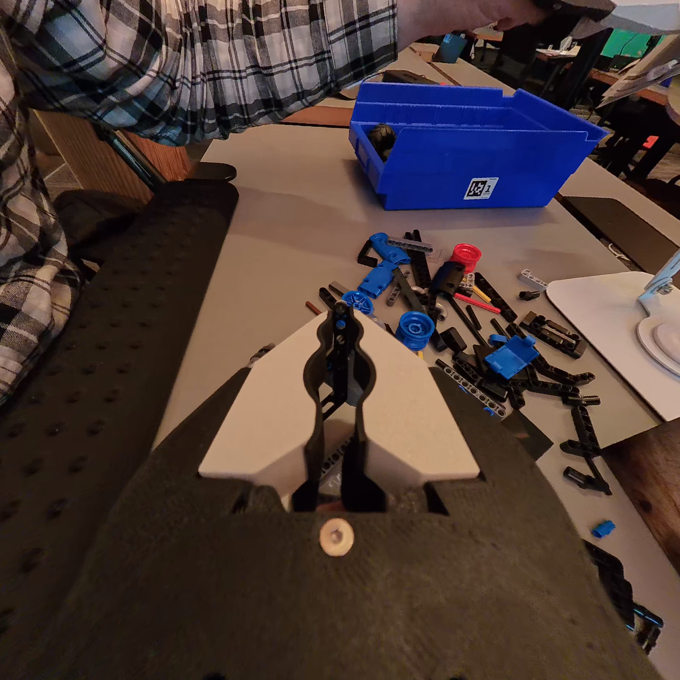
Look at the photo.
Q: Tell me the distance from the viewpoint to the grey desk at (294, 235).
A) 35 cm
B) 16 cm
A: A
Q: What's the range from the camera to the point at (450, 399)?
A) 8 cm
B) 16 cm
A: A
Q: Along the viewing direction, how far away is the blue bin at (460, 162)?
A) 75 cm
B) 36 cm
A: B
